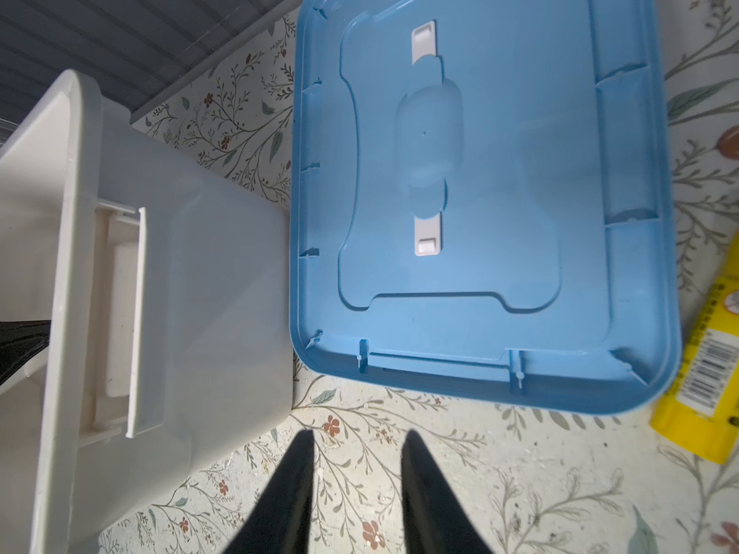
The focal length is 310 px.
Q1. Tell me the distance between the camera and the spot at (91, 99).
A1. Maybe 14.2 centimeters.

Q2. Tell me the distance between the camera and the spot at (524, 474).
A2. Maybe 18.9 centimeters.

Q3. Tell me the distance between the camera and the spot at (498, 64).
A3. Maybe 20.6 centimeters.

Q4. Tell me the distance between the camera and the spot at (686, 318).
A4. Maybe 15.9 centimeters.

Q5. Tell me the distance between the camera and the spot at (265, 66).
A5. Maybe 33.7 centimeters.

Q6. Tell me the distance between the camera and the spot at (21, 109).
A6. Maybe 53.0 centimeters.

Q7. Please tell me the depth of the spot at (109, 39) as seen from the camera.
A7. Maybe 40.1 centimeters.

